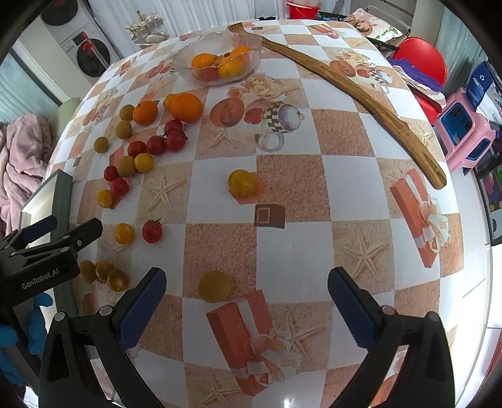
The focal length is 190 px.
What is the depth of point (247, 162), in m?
0.18
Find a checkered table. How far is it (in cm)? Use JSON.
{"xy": [313, 188], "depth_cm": 16.4}
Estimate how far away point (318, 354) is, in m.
0.12
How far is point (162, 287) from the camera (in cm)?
9.8
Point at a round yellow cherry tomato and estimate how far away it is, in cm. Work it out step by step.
Location: (214, 286)
Edges: (199, 281), (231, 292)
Span in pixels = √((231 - 199)² + (292 - 281)²) = 34 px
True span ≈ 2.6 cm
Depth = focal length × true span / span in pixels = 190 × 2.6 / 34 = 14.5 cm
